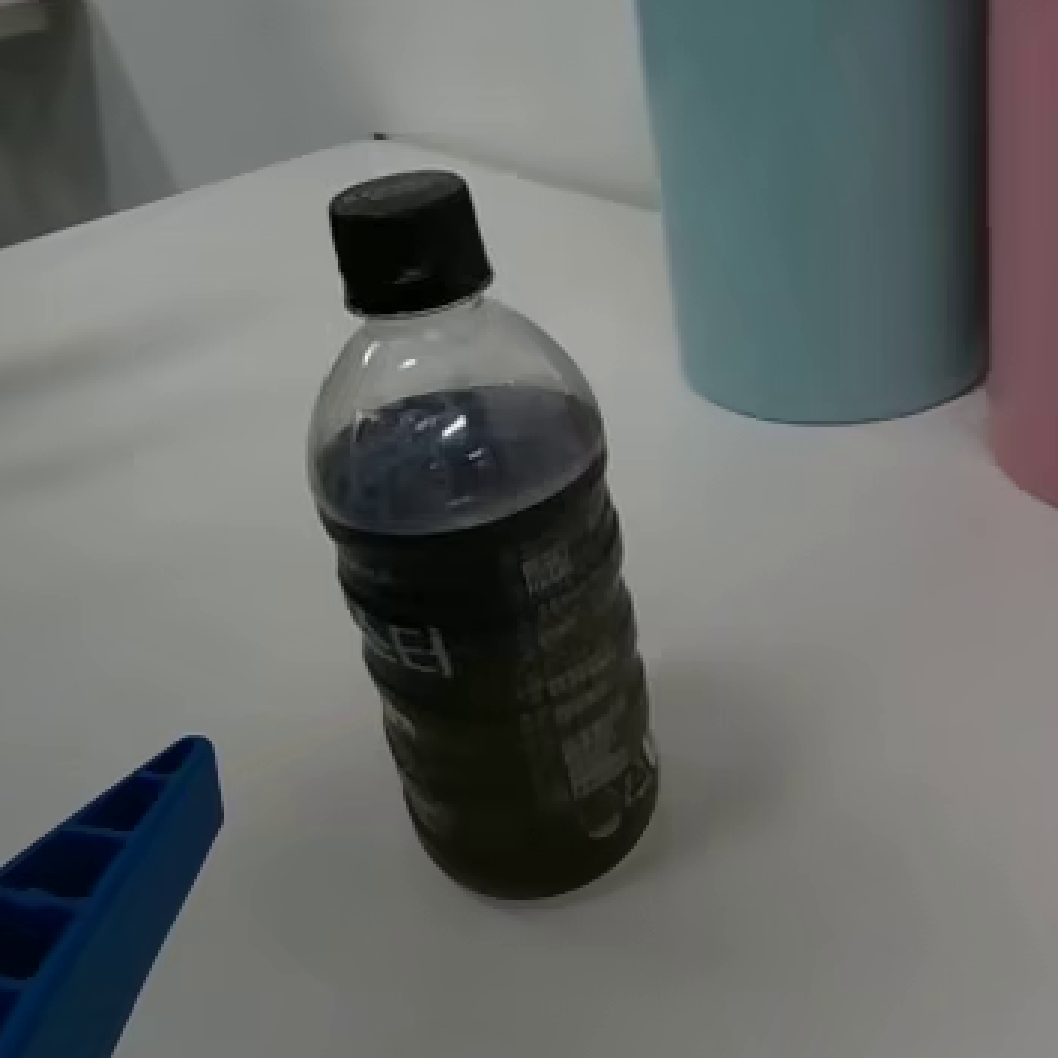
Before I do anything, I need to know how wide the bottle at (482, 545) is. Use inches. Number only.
2.5
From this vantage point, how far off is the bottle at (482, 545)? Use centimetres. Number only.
25.1
